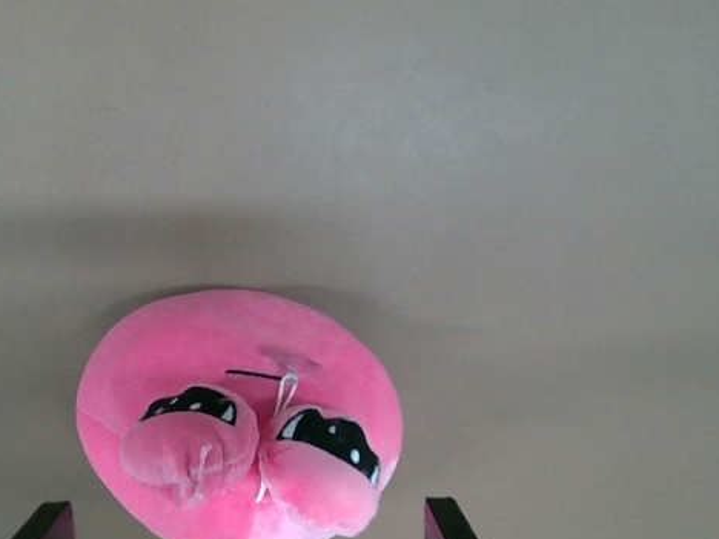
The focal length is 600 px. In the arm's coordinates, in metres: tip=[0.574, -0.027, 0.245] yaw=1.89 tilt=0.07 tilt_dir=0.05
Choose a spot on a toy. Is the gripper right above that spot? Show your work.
Toy: pixel (240, 421)
Spot straight below the gripper: (269, 365)
Offset right in the picture ≈ -0.010 m
Offset up in the picture ≈ -0.007 m
Picture right, in the arm's axes = (cos(yaw), sin(yaw)) = (cos(1.89), sin(1.89)) = (-0.314, 0.949)
Picture up, in the arm's axes = (-sin(yaw), cos(yaw)) = (-0.949, -0.314)
Move = offset right × picture right + offset up × picture up = -0.010 × (-0.314, 0.949) + (-0.007) × (-0.949, -0.314) = (0.010, -0.007) m
Target = tip + move = (0.574, -0.027) + (0.010, -0.007) = (0.584, -0.034) m
Distance to move = √(0.010² + (-0.007)²) = 0.012 m
Lined up (within 0.02 m)? 0.012 < 0.02, so yes
